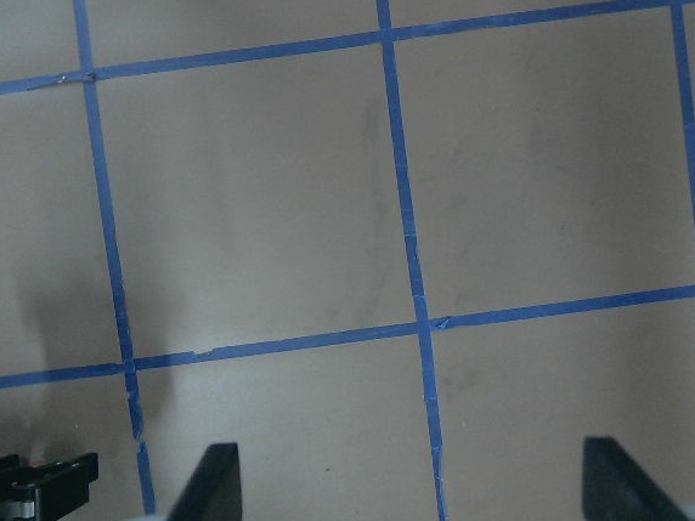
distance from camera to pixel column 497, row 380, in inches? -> 18.4in
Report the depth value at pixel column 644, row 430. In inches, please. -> 18.4in
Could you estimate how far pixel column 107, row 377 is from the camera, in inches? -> 18.6in
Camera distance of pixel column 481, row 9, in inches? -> 17.5in
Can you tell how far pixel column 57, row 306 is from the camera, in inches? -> 18.4in
